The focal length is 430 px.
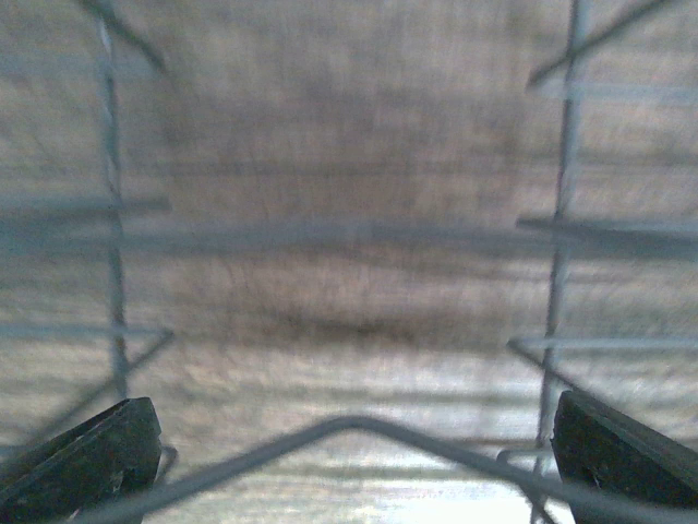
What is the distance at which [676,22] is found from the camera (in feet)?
0.38

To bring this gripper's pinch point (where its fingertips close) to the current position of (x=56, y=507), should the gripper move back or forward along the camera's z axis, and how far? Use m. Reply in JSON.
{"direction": "back", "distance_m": 0.031}

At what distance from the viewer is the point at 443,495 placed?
13.7 cm

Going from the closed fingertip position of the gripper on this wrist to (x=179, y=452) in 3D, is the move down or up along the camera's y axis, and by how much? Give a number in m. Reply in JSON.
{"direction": "down", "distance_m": 0.024}

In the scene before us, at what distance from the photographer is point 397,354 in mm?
130

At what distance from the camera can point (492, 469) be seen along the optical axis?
0.14 m

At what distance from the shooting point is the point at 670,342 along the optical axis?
132 mm

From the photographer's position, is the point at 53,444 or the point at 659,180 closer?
the point at 53,444

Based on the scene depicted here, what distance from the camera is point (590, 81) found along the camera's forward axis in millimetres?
119

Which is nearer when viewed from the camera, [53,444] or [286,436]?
[53,444]

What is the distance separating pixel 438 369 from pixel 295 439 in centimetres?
5.0

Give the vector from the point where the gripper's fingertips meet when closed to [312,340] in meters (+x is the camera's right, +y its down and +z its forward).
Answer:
(-0.013, -0.012, 0.033)

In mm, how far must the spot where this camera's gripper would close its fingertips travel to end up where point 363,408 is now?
39

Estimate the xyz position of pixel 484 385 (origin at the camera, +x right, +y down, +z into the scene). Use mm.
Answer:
(41, 37, 132)

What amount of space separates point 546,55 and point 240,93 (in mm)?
86

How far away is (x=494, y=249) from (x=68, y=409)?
138 millimetres

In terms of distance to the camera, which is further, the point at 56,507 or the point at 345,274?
the point at 345,274

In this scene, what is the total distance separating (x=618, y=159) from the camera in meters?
0.12

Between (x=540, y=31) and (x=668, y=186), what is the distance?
0.06 metres

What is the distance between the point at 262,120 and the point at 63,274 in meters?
0.07

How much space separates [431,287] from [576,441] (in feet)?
0.18

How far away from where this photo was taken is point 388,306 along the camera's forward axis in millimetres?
127

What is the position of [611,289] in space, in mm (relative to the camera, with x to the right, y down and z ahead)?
(78, 7, 128)

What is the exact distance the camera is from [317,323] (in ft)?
0.42

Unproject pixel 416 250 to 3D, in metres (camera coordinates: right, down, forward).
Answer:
(0.018, -0.004, 0.125)
